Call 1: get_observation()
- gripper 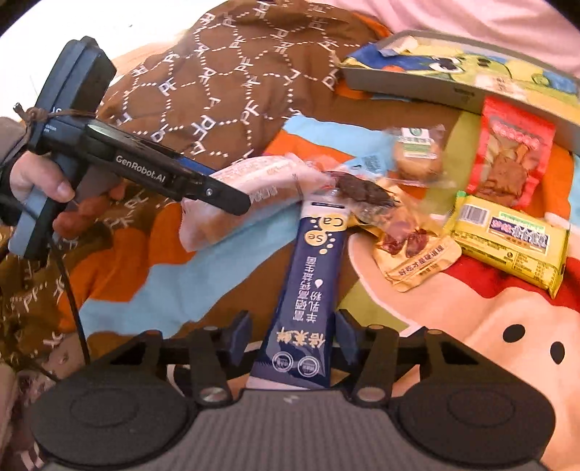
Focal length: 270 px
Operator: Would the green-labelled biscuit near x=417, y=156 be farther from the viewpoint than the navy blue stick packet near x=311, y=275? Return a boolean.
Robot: true
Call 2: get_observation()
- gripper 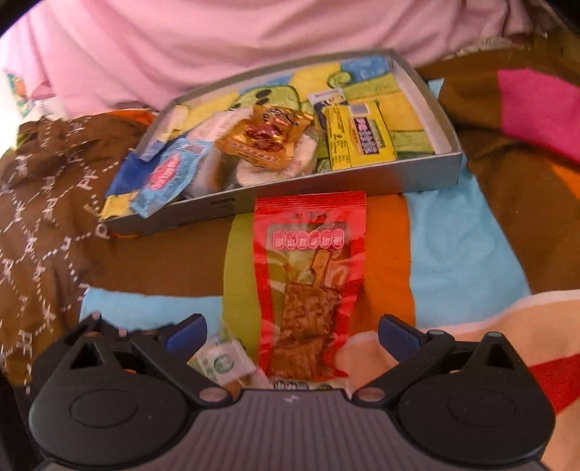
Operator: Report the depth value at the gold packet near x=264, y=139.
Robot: around 21.2 cm
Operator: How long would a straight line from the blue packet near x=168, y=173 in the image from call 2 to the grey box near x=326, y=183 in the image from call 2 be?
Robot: around 14.4 cm
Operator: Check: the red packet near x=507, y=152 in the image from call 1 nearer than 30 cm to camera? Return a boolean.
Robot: true
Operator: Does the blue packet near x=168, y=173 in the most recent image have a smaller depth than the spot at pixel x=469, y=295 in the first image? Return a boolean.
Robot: false
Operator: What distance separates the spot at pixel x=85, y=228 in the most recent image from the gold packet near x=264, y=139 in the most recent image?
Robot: around 24.9 cm
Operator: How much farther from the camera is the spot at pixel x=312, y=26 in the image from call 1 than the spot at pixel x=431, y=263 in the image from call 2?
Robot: 17.4 cm
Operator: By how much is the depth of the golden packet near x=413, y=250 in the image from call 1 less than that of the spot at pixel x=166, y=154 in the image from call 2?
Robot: 4.7 cm
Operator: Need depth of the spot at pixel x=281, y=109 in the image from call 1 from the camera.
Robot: around 32.5 cm
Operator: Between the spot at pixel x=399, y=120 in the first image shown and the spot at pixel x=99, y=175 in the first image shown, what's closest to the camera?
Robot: the spot at pixel x=99, y=175 in the first image shown
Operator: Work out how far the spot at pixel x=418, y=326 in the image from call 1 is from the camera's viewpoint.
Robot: around 14.4 cm
